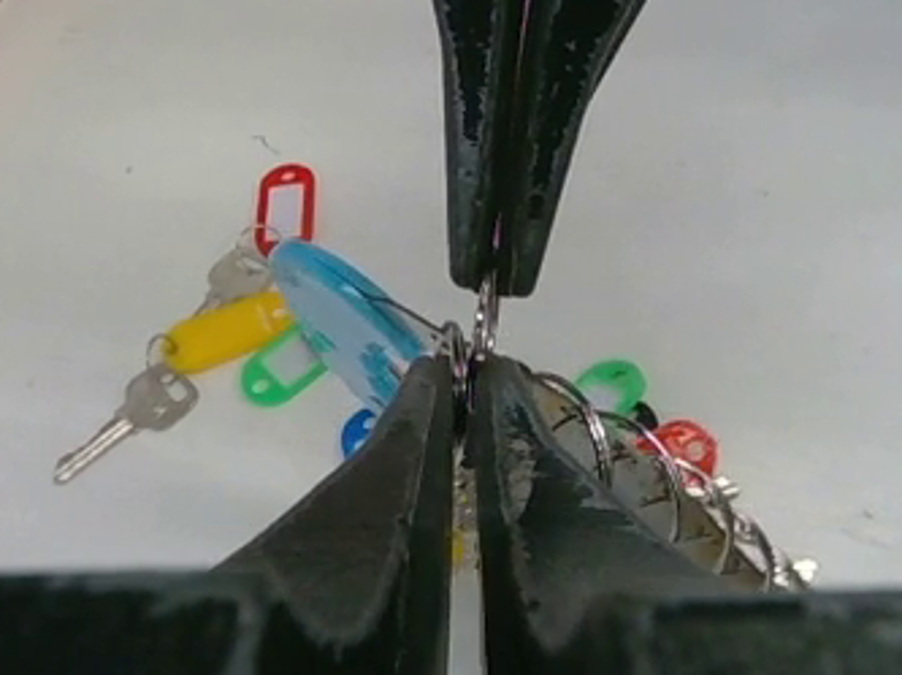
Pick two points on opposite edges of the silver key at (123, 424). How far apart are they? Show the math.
Real size ≈ 5.2 cm
Opposite edges: (54, 480), (183, 377)
Size in the image = sqrt((183 - 54)^2 + (480 - 377)^2) = 165 px
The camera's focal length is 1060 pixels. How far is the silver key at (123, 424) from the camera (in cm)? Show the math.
Depth = focal length * real size / size in the image = 1060 * 5.2 / 165 = 33.4 cm
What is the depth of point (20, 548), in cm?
32.9
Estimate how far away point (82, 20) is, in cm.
50.5
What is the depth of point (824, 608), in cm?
3.3
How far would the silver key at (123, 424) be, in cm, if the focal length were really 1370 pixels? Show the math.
Depth = focal length * real size / size in the image = 1370 * 5.2 / 165 = 43.2 cm
